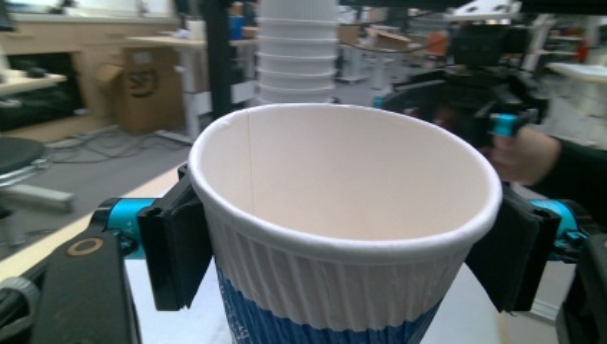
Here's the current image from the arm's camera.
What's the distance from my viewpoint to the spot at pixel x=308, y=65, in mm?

292

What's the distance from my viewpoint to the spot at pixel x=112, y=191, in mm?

1682

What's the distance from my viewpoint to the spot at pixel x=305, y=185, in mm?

102

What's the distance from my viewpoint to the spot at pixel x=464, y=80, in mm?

278

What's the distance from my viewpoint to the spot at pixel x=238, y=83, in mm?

2577

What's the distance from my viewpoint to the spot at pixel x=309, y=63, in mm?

292

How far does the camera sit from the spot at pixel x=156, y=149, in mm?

2218

